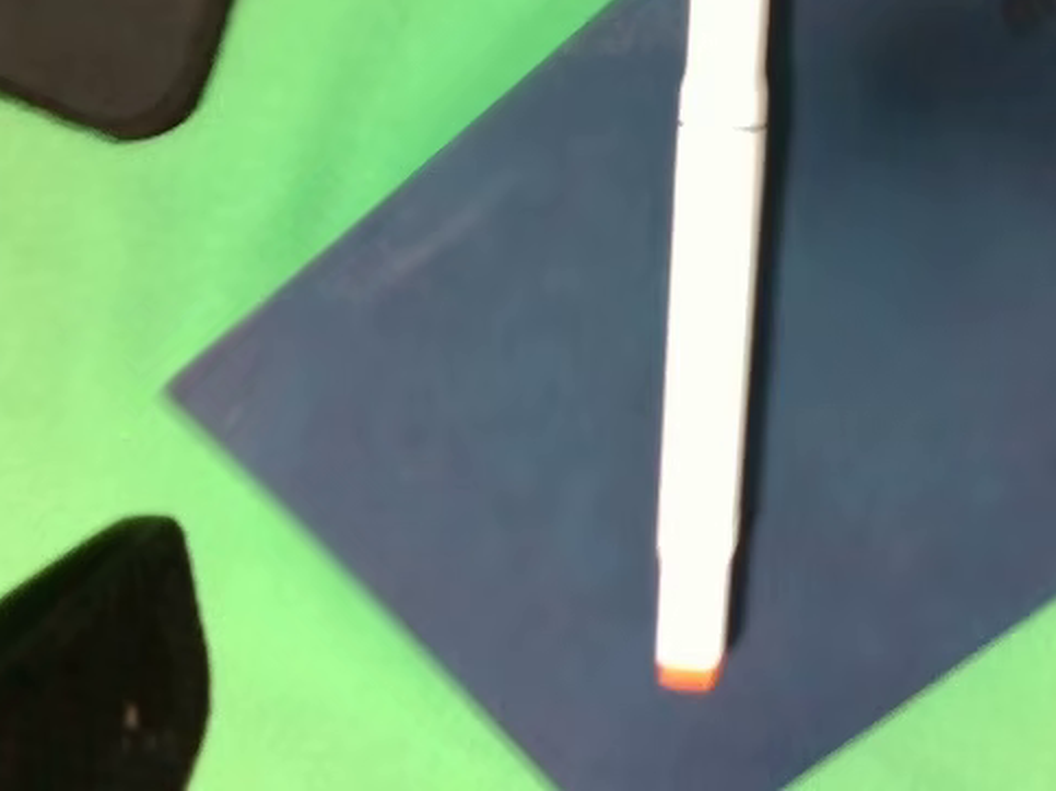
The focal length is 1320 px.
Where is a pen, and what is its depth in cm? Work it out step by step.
Location: (720, 134)
Edges: (671, 302), (754, 307)
Apparent span = √((754 − 671)² + (307 − 302)²) = 83 px
Real span ≈ 1.7 cm
Distance from the camera = focal length × real span ÷ apparent span = 1320 × 1.7 ÷ 83 = 27.0 cm
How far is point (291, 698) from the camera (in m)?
0.319
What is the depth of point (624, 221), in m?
0.273
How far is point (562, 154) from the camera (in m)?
0.270
